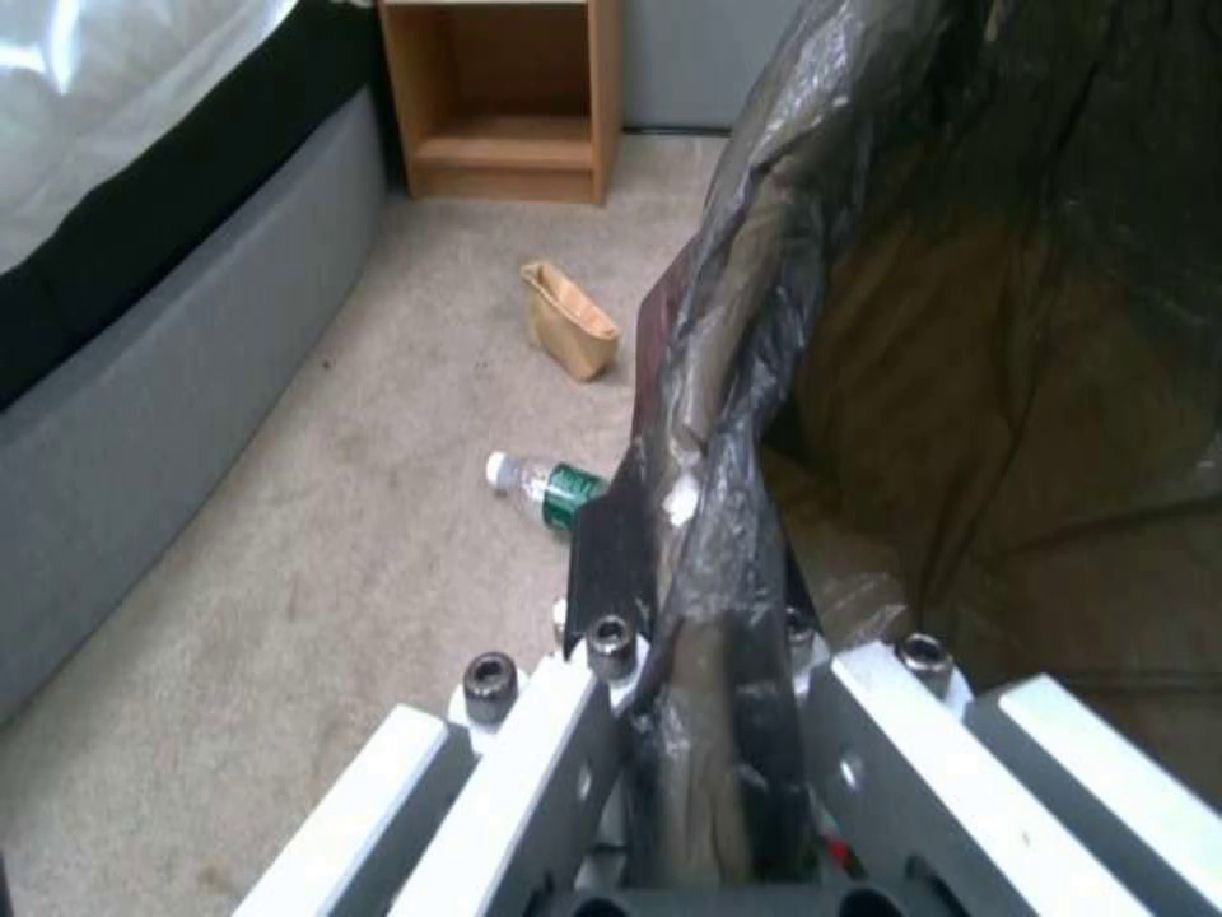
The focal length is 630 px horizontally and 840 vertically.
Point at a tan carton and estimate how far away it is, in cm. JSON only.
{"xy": [570, 317], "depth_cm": 85.4}
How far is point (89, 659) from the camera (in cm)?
62.8
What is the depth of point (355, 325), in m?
0.969
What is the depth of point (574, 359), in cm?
86.6
